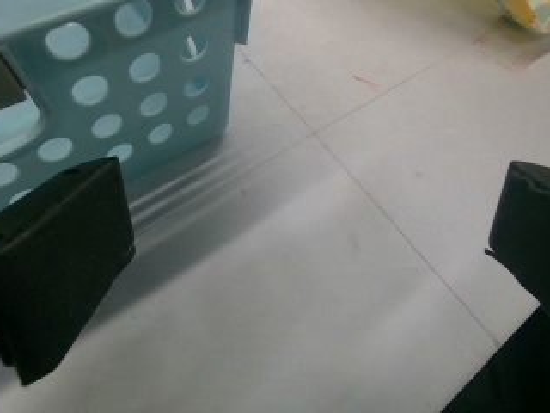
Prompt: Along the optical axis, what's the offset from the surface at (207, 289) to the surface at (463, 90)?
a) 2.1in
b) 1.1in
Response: a

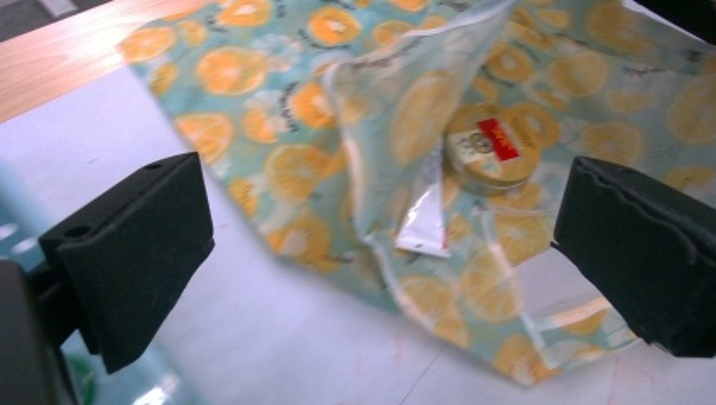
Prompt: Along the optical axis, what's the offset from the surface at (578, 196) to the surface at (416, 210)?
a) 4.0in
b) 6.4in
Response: b

